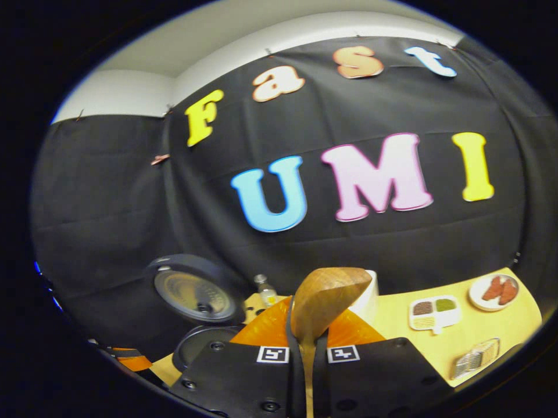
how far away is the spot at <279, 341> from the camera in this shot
73 mm.
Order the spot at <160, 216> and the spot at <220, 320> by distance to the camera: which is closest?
The spot at <220, 320>.
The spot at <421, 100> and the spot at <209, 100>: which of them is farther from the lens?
The spot at <209, 100>.
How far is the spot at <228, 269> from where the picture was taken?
885 mm.
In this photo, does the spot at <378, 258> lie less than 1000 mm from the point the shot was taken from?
Yep.
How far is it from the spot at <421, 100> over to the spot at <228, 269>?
1243 mm.
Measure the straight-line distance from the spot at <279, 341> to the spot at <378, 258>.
656 mm.
